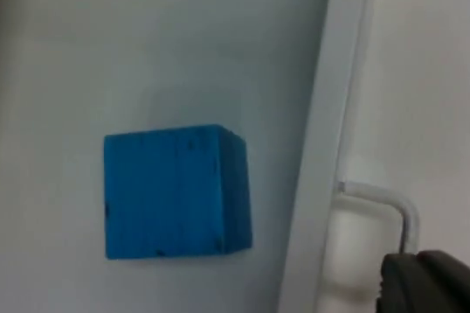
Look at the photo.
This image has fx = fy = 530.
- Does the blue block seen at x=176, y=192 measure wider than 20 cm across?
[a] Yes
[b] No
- b
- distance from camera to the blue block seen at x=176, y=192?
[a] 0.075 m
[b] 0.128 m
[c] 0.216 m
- c
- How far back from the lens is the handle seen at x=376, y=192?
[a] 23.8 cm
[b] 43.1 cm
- a
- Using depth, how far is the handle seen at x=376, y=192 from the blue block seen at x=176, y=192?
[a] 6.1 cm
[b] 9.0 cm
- b
